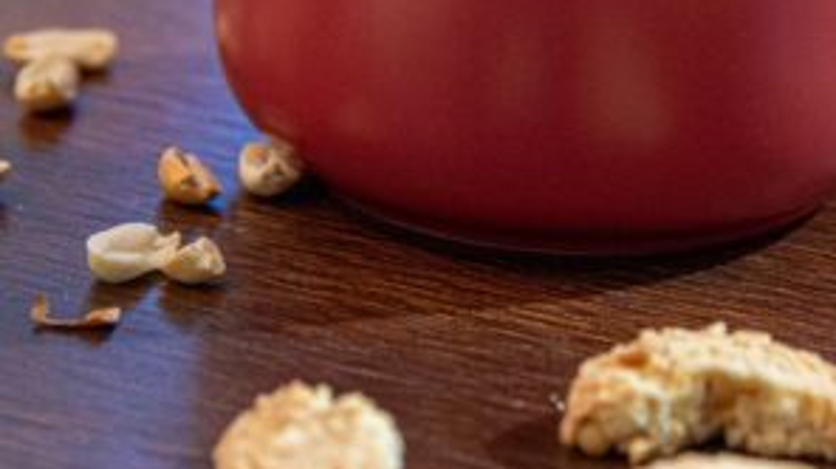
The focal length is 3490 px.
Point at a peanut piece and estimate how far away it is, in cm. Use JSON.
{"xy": [128, 252], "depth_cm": 57.9}
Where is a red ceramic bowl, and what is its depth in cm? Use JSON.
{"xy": [577, 40], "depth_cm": 57.0}
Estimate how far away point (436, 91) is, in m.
0.578
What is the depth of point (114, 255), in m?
0.577
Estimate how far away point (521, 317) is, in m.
0.569
